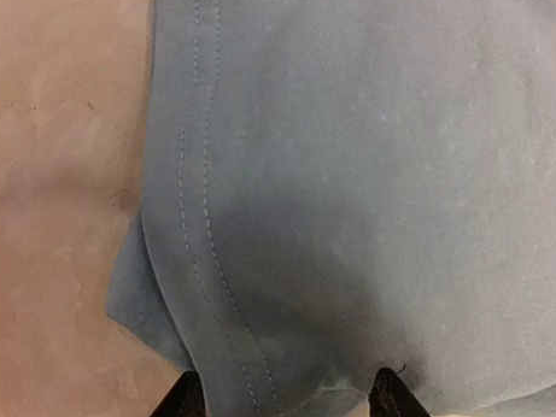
distance camera to the spot at pixel (x=550, y=360): 107 millimeters.
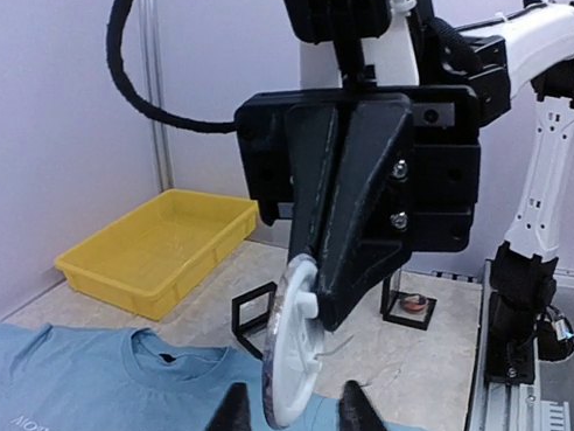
distance camera to the spot at pixel (x=455, y=359): 505 millimeters.
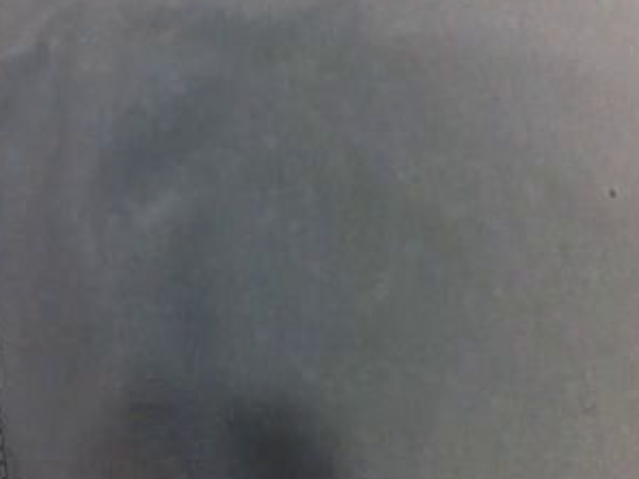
distance camera to the spot at pixel (x=273, y=115): 125 millimeters.
